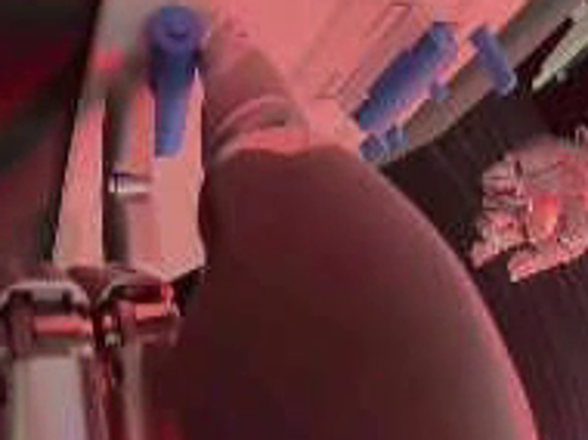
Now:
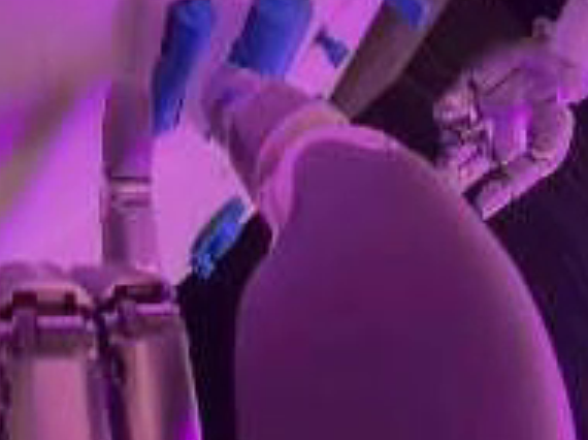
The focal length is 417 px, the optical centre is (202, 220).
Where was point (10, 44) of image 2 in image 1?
out of view
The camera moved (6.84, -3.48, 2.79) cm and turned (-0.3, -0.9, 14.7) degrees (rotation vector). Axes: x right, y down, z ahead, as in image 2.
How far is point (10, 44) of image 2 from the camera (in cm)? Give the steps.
Match in image 1: out of view, so can't triangulate
Depth by eye ≈ 10.4 cm
